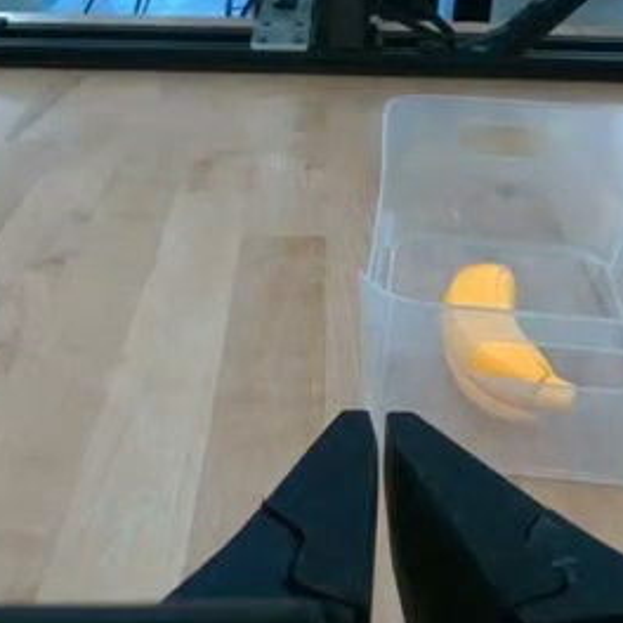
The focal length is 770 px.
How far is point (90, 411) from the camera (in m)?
0.32
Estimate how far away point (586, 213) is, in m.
0.42
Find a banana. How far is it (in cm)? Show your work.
Position in the image: (503, 374)
Opposite edges: (452, 373), (522, 334)
Apparent size = √((522 - 452)² + (373 - 334)²) = 80 px
Physical size ≈ 3.0 cm
Distance from the camera = focal length × physical size / apparent size = 770 × 3.0 / 80 = 28.9 cm
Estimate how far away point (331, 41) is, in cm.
66.6
